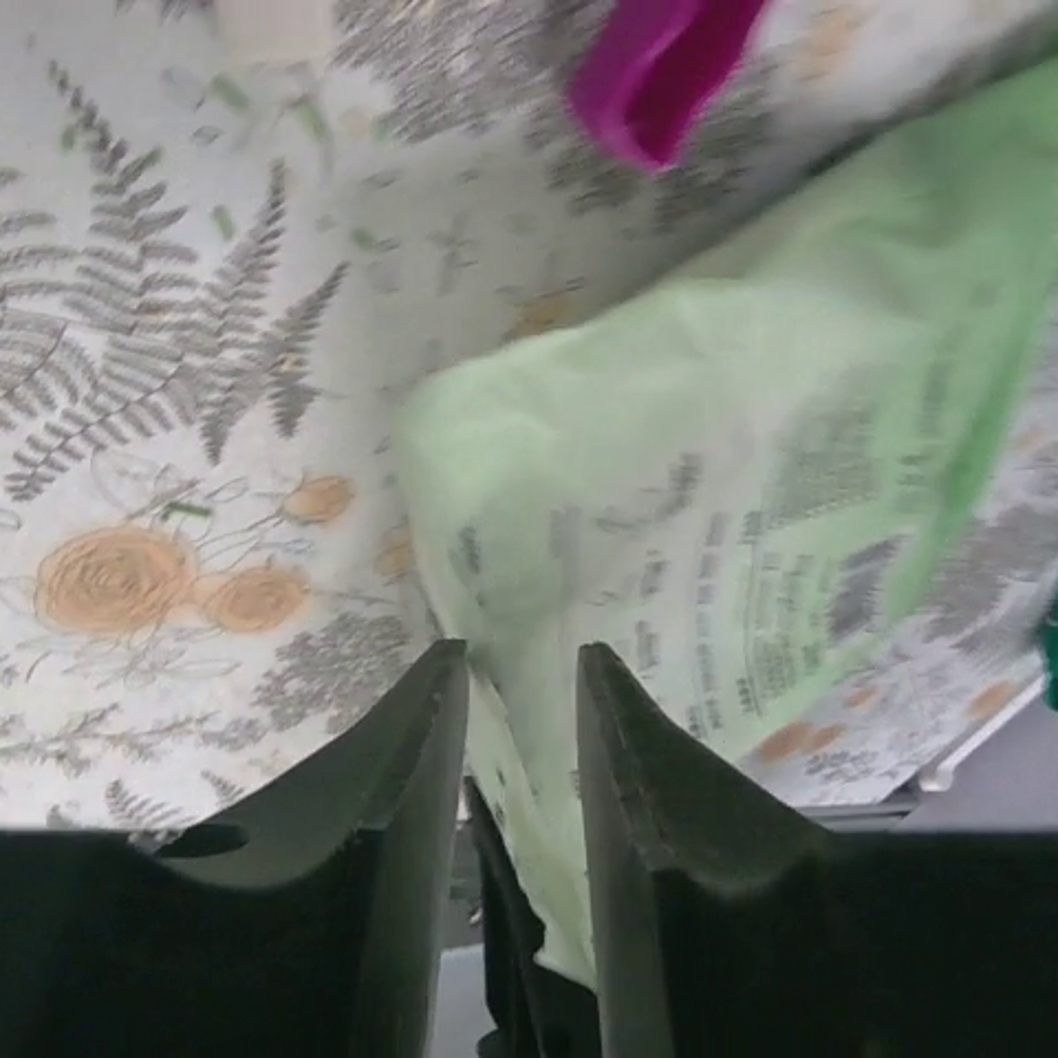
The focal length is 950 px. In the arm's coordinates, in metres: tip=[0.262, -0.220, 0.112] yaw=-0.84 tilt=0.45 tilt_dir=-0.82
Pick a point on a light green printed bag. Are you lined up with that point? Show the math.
Light green printed bag: pixel (697, 468)
Spot straight below the gripper: (312, 284)
Gap right in the picture ≈ 0.092 m
Gap up in the picture ≈ -0.070 m
Picture right, in the arm's axes = (cos(yaw), sin(yaw)) = (cos(-0.84), sin(-0.84)) = (0.667, -0.745)
Picture up, in the arm's axes = (-sin(yaw), cos(yaw)) = (0.745, 0.667)
Move = gap right * picture right + gap up * picture up = 0.092 * (0.667, -0.745) + (-0.070) * (0.745, 0.667) = (0.009, -0.115) m
Goal = tip + move = (0.262, -0.220) + (0.009, -0.115) = (0.271, -0.335) m
Distance to move = sqrt(0.009^2 + (-0.115)^2) = 0.115 m
Lined up (within 0.02 m)? 0.115 >= 0.02, so no
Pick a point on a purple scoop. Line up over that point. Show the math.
Purple scoop: pixel (664, 56)
Spot straight below the gripper: (312, 284)
Gap right in the picture ≈ 0.073 m
Gap up in the picture ≈ 0.046 m
Picture right, in the arm's axes = (cos(yaw), sin(yaw)) = (cos(-0.84), sin(-0.84)) = (0.667, -0.745)
Picture up, in the arm's axes = (-sin(yaw), cos(yaw)) = (0.745, 0.667)
Move = gap right * picture right + gap up * picture up = 0.073 * (0.667, -0.745) + 0.046 * (0.745, 0.667) = (0.083, -0.024) m
Goal = tip + move = (0.262, -0.220) + (0.083, -0.024) = (0.345, -0.244) m
Distance to move = sqrt(0.083^2 + (-0.024)^2) = 0.086 m
Lined up to begin with (within 0.02 m)? 0.086 >= 0.02, so no
